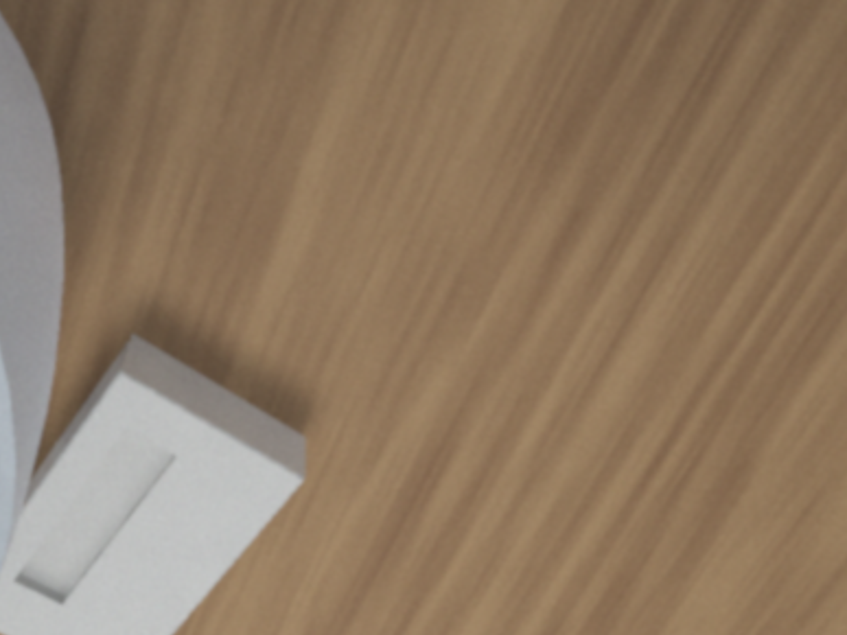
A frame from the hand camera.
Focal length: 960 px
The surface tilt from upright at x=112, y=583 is 90 deg.
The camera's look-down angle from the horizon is 64 deg.
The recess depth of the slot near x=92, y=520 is 3mm.
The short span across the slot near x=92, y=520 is 13mm.
